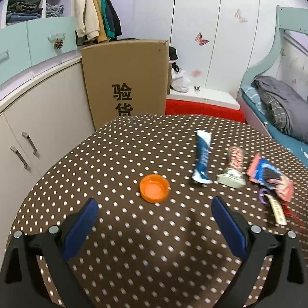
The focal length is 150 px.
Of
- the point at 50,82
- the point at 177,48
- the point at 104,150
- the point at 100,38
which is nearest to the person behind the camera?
the point at 104,150

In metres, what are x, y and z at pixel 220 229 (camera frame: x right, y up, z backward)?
(0.050, -0.055, -0.090)

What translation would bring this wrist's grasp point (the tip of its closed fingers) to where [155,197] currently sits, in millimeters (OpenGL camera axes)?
(2, -7, -21)

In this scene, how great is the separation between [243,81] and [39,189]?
1675mm

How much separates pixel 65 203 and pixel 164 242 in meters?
0.118

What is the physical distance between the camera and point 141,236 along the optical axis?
0.403 feet

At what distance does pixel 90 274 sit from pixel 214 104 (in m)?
1.285

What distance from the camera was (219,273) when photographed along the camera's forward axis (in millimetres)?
93

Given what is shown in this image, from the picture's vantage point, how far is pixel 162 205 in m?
0.147

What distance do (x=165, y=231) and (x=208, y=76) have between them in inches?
58.23

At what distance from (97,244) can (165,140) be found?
16.7 cm

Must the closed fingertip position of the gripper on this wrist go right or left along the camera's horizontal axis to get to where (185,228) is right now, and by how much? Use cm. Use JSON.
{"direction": "right", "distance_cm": 3.1}

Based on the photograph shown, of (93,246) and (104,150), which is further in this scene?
(104,150)

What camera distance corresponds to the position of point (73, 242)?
0.208 ft

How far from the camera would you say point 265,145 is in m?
0.225

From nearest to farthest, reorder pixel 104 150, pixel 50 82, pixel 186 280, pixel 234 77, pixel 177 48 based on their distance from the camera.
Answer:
pixel 186 280 → pixel 104 150 → pixel 50 82 → pixel 177 48 → pixel 234 77

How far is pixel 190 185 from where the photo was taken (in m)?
0.166

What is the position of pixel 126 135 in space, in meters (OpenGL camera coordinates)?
(-0.043, 0.029, -0.225)

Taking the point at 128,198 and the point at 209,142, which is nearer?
the point at 128,198

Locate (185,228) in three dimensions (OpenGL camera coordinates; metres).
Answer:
(0.032, -0.074, -0.129)

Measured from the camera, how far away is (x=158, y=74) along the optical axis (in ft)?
2.096

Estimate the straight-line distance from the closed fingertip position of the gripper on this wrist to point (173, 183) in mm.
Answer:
45

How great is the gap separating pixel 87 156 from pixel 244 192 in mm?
219

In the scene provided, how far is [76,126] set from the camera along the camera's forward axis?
0.718 m

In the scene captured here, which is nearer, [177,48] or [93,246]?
[93,246]

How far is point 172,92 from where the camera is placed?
1.121 meters

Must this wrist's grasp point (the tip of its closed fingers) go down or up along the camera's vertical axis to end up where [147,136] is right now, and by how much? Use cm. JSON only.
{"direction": "up", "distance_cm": 6.5}
